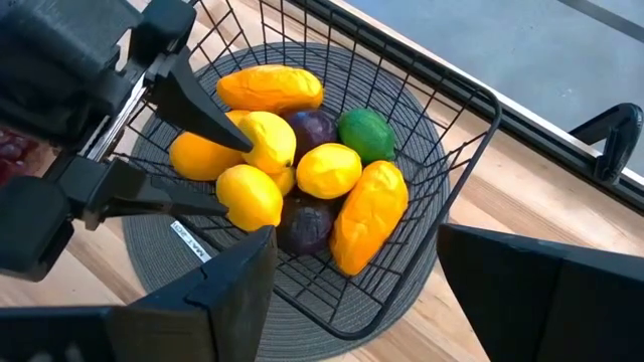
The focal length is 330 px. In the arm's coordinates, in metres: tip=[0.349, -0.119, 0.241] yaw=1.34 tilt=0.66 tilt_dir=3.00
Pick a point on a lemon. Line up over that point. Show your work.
Lemon: pixel (250, 196)
Going straight down, the gripper lands at: (354, 266)
Gap right in the picture ≈ -0.089 m
Gap up in the picture ≈ 0.056 m
Picture right, in the arm's axes = (cos(yaw), sin(yaw)) = (cos(1.34), sin(1.34)) = (0.229, 0.973)
Picture up, in the arm's axes = (-sin(yaw), cos(yaw)) = (-0.973, 0.229)
Move = gap right × picture right + gap up × picture up = -0.089 × (0.229, 0.973) + 0.056 × (-0.973, 0.229) = (-0.075, -0.074) m
Target = tip + move = (0.349, -0.119) + (-0.075, -0.074) = (0.274, -0.193) m
Length of the move = √((-0.075)² + (-0.074)²) = 0.105 m
Lined up to begin with (within 0.02 m)? 0.105 ≥ 0.02, so no
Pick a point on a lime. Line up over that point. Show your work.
Lime: pixel (366, 133)
Going straight down, the gripper lands at: (354, 266)
Gap right in the picture ≈ 0.015 m
Gap up in the picture ≈ 0.133 m
Picture right, in the arm's axes = (cos(yaw), sin(yaw)) = (cos(1.34), sin(1.34)) = (0.229, 0.973)
Picture up, in the arm's axes = (-sin(yaw), cos(yaw)) = (-0.973, 0.229)
Move = gap right × picture right + gap up × picture up = 0.015 × (0.229, 0.973) + 0.133 × (-0.973, 0.229) = (-0.126, 0.045) m
Target = tip + move = (0.349, -0.119) + (-0.126, 0.045) = (0.223, -0.074) m
Length of the move = √((-0.126)² + 0.045²) = 0.134 m
Lined up to begin with (within 0.02 m)? 0.134 ≥ 0.02, so no
